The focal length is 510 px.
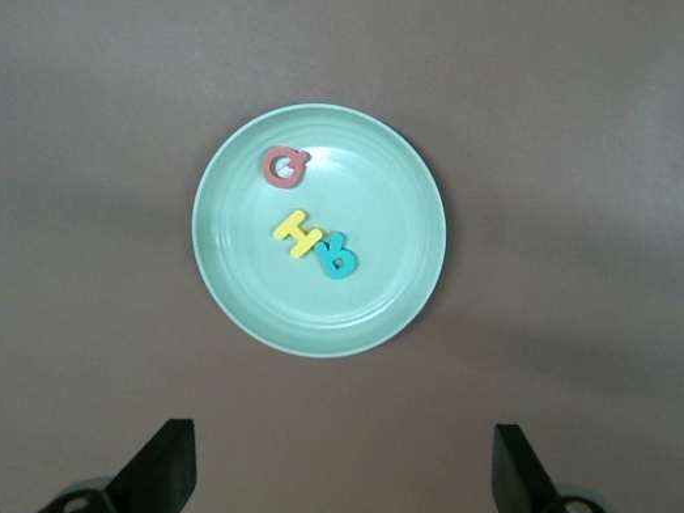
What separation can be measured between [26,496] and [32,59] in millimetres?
406

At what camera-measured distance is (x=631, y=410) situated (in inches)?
16.49

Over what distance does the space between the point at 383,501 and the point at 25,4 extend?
515 mm

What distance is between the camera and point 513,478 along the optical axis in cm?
12.3

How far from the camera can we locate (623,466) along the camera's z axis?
431 millimetres

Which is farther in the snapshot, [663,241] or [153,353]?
[153,353]

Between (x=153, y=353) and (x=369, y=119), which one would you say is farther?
(x=153, y=353)

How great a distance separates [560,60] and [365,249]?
8.16 inches

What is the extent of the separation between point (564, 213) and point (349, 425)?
0.26 metres

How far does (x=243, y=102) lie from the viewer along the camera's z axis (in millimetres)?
407

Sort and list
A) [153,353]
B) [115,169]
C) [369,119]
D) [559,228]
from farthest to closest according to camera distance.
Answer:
[153,353] → [115,169] → [559,228] → [369,119]

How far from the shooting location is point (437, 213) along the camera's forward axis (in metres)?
0.38

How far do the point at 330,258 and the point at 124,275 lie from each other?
0.18 metres

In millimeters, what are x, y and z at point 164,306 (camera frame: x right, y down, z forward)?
(-154, 44, 452)

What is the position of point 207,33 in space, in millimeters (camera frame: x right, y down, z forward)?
(-104, -173, 400)

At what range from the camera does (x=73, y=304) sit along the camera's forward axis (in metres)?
0.46

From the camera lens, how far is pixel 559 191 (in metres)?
0.39

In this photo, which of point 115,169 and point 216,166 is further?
point 115,169

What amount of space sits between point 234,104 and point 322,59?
78 millimetres

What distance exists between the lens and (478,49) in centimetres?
37.6

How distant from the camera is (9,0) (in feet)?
1.36

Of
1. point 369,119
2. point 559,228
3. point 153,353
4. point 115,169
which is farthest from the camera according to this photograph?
point 153,353

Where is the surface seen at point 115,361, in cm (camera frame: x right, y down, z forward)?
(-20.3, 9.5, 46.9)
